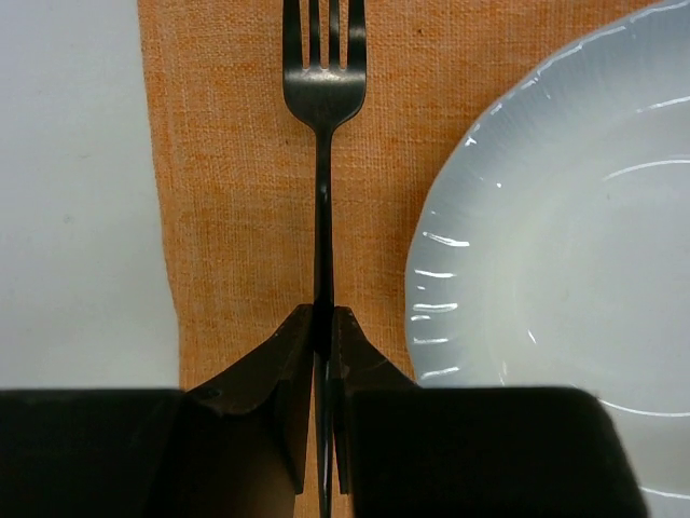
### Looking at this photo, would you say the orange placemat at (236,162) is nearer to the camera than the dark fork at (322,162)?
nope

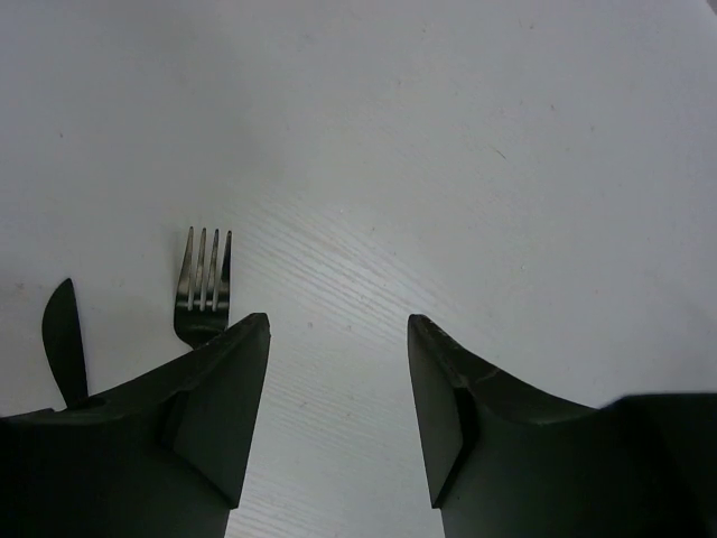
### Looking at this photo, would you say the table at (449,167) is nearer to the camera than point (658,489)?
nope

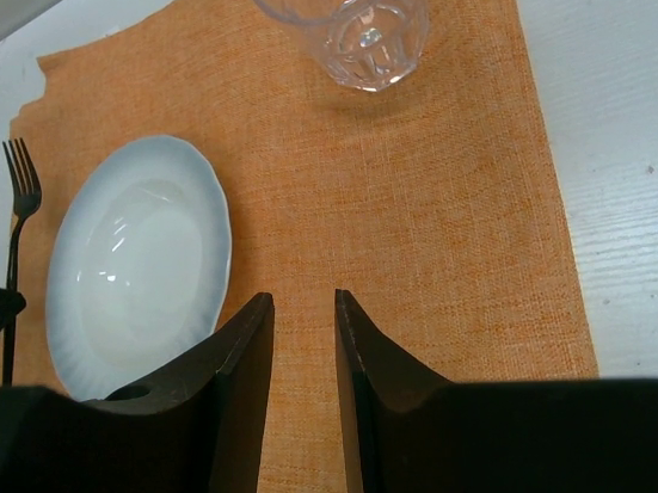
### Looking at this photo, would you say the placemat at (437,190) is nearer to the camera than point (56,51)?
yep

